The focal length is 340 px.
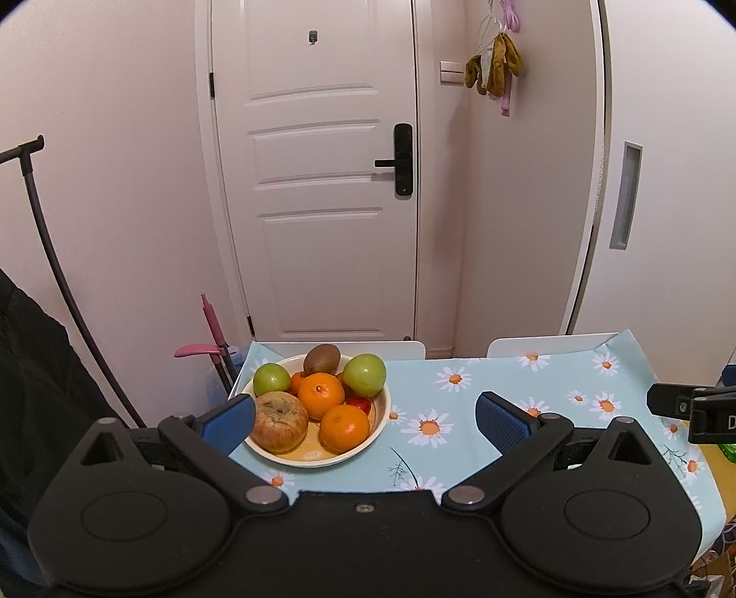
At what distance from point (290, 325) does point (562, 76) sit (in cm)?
141.2

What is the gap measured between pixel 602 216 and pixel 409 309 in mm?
1061

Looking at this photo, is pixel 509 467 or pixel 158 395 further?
pixel 158 395

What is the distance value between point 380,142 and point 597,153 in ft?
2.85

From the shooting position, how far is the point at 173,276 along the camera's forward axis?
1.00 metres

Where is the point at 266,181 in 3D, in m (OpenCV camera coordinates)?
(-0.382, -0.525, 1.213)

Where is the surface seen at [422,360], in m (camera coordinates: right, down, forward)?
(0.090, 0.068, 0.536)

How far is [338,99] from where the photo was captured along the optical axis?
104.8cm

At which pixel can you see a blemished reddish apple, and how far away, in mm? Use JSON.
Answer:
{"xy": [279, 421], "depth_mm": 360}

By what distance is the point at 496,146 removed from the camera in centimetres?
85.1

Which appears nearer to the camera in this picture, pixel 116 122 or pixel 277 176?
pixel 116 122

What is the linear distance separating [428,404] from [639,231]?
514 mm

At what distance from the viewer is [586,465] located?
0.06 metres

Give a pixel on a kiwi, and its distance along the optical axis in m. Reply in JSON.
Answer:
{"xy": [323, 358], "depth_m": 0.453}

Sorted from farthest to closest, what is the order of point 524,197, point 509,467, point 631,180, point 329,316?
point 329,316 → point 524,197 → point 631,180 → point 509,467

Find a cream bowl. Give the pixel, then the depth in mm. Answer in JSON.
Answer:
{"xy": [375, 430], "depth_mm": 386}

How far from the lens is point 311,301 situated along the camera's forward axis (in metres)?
1.49

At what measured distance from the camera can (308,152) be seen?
115.5cm

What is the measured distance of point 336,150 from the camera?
1.15 m

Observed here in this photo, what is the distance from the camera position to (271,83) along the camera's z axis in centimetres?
101.0
